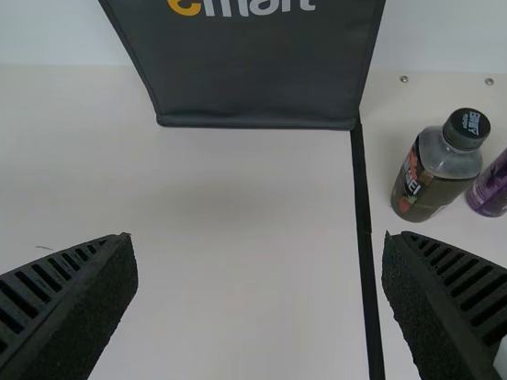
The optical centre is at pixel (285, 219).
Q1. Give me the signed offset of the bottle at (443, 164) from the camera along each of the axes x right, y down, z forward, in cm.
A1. (16.3, -5.7, 37.1)

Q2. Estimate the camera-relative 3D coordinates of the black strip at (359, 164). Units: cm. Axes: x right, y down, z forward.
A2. (10.7, -8.0, 52.1)

